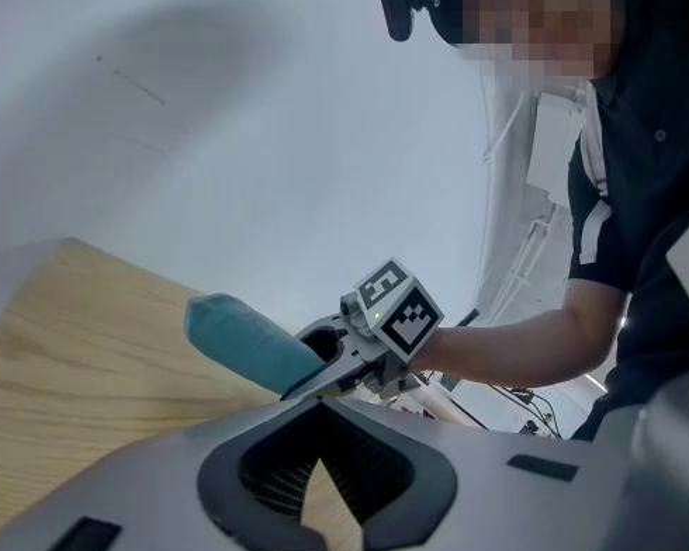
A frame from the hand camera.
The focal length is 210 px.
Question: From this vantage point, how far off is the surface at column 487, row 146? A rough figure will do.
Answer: That's 1.09 meters.

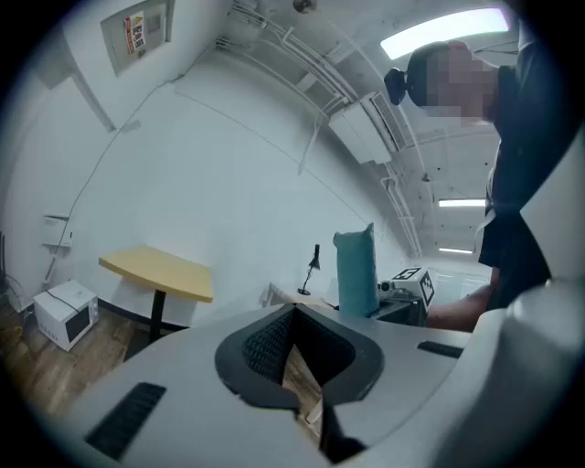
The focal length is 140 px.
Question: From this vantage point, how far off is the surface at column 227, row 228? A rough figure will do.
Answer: That's 1.19 meters.

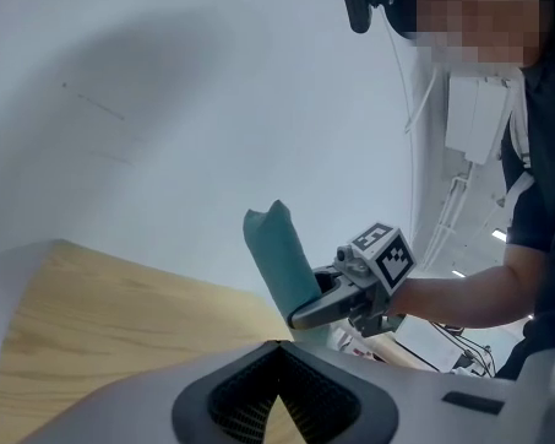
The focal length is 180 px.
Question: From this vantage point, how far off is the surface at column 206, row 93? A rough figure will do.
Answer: That's 0.35 meters.

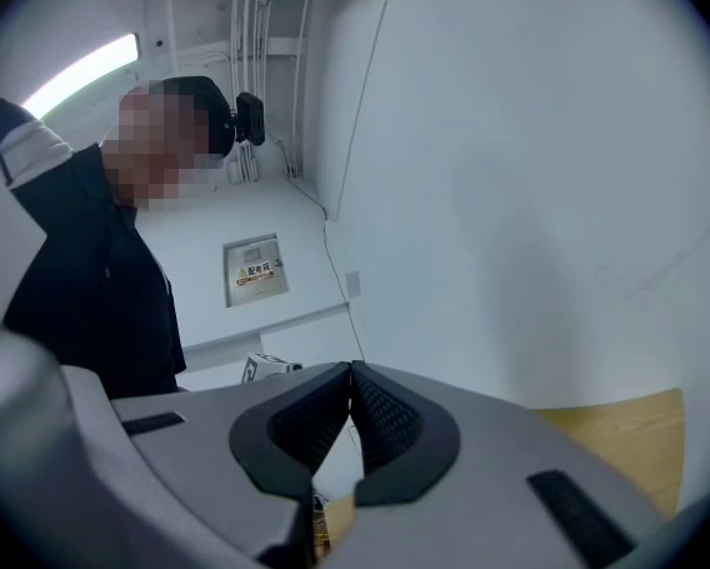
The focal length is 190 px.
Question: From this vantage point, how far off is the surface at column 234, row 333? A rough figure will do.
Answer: That's 1.11 meters.

